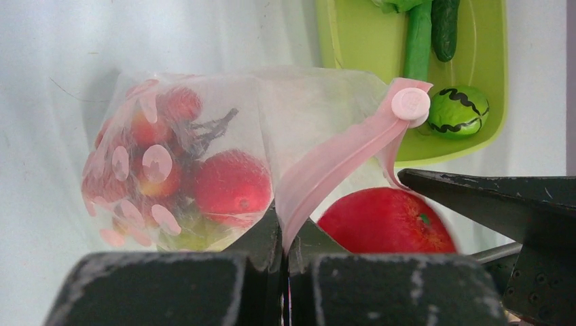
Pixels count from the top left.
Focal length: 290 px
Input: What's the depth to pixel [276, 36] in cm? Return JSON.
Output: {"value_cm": 38.6}
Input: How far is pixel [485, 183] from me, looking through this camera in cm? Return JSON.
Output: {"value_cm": 13.6}
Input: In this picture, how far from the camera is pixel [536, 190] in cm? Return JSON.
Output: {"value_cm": 12.3}
